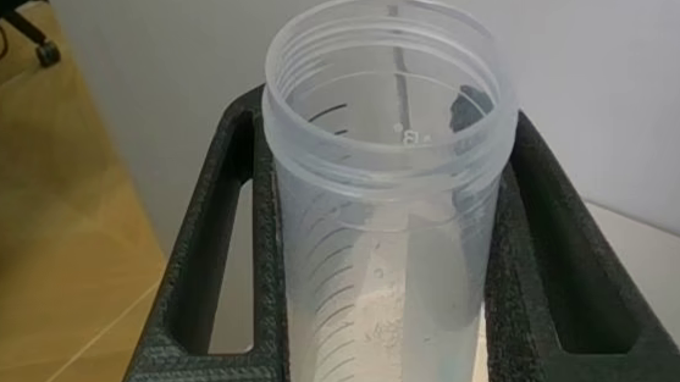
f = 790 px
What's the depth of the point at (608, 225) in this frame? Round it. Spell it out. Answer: One foot
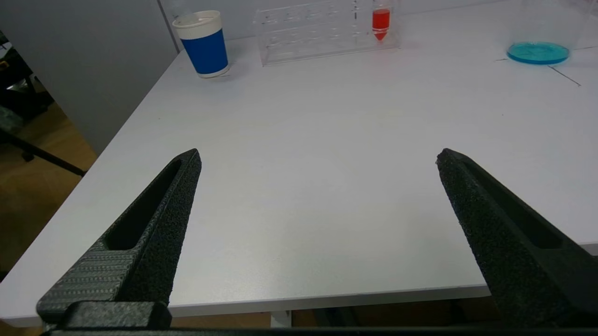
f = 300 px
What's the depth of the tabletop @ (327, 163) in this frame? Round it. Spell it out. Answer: One foot
